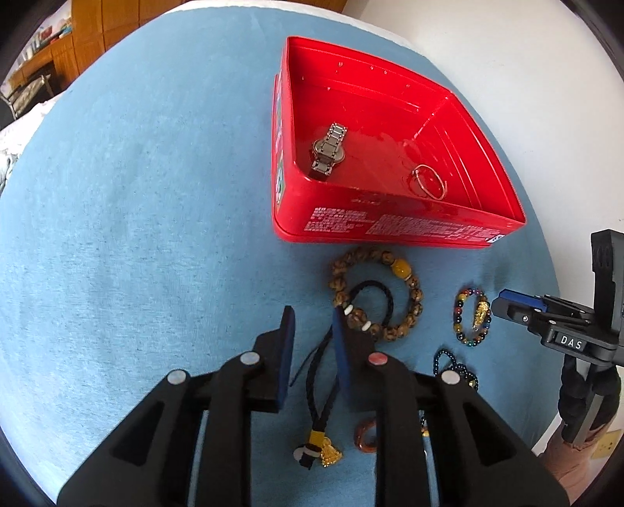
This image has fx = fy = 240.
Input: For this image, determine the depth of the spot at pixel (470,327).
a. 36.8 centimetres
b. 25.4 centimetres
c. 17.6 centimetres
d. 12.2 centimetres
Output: c
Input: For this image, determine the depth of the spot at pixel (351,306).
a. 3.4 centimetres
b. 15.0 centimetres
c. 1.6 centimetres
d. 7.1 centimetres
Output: b
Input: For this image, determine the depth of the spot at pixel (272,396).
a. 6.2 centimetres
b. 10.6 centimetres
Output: a
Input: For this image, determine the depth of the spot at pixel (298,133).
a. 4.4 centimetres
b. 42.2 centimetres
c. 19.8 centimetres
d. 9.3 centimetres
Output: c
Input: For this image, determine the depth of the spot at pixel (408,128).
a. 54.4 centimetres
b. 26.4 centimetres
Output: b
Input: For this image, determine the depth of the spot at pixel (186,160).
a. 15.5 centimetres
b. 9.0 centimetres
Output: a
